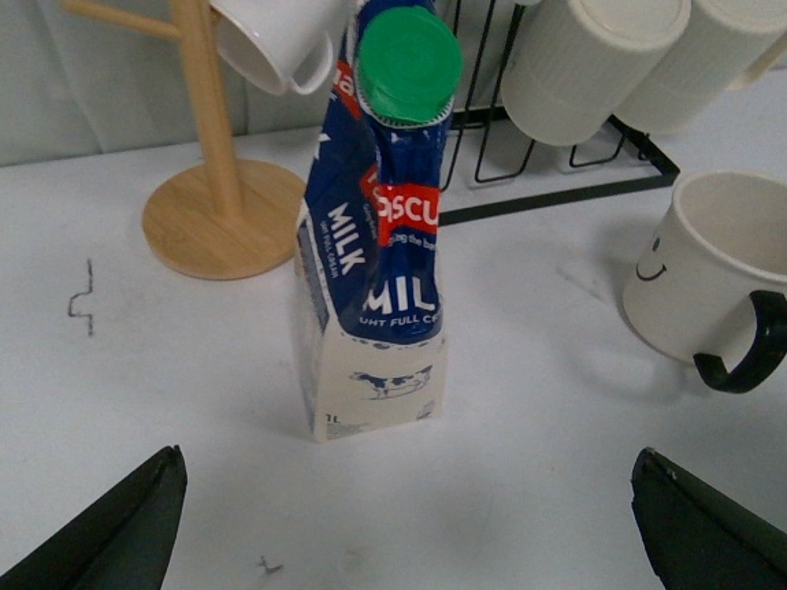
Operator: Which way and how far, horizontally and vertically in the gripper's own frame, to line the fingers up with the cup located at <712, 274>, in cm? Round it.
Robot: It's 18 centimeters to the right and 4 centimeters down.
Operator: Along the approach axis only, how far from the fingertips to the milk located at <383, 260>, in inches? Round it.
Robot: About 4 inches.
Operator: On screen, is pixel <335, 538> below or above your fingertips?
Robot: In the image, pixel <335, 538> is below the fingertips.
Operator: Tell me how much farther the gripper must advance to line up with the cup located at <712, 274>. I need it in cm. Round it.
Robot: Approximately 18 centimeters.
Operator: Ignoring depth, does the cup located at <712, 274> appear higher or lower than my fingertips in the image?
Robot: In the image, the cup located at <712, 274> appears higher than the fingertips.
